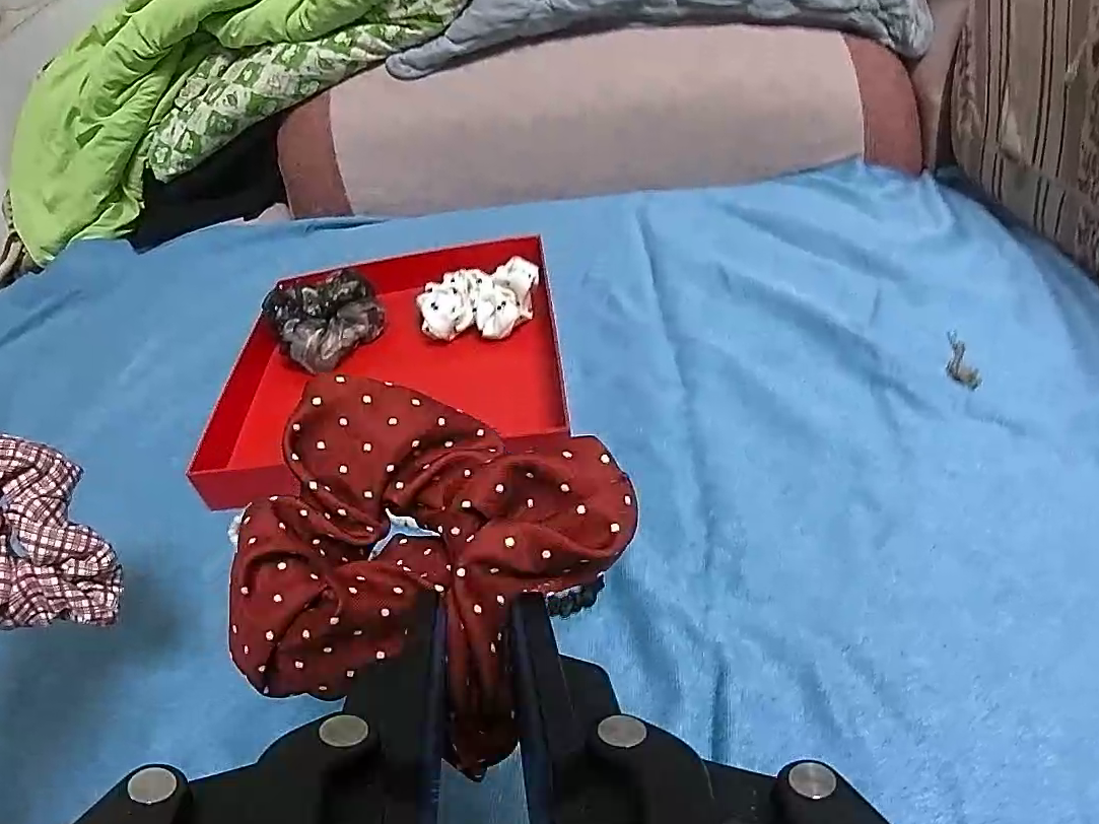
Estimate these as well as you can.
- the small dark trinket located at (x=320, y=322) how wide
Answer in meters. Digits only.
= 0.082
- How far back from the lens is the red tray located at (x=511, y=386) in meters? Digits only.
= 0.415
